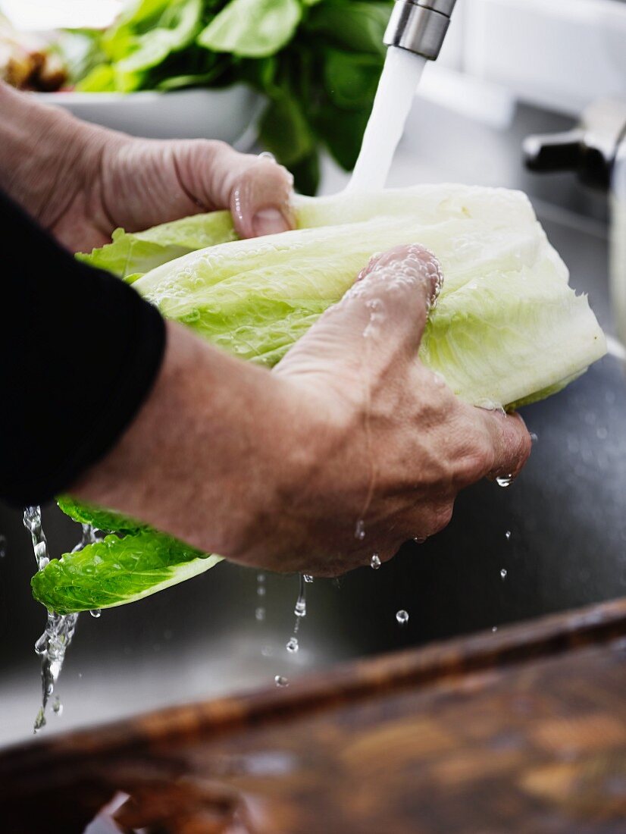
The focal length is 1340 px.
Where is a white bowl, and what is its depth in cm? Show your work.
Pixel: (171, 113)
Edge pixels: (34, 94), (256, 117)
Size in pixels = √((256 - 34)² + (117 - 94)²) = 223 px
Physical size ≈ 14.2 cm
Distance from the camera = focal length · physical size / size in pixels = 1340 · 14.2 / 223 = 85.3 cm
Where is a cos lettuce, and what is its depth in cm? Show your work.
Pixel: (305, 277)
Edge pixels: (33, 581), (542, 231)
Size in pixels = √((542 - 33)² + (581 - 231)²) = 618 px
Physical size ≈ 26.5 cm
Distance from the camera = focal length · physical size / size in pixels = 1340 · 26.5 / 618 = 57.5 cm
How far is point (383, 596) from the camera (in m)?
0.73
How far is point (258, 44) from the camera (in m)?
0.84
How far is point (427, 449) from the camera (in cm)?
51.9
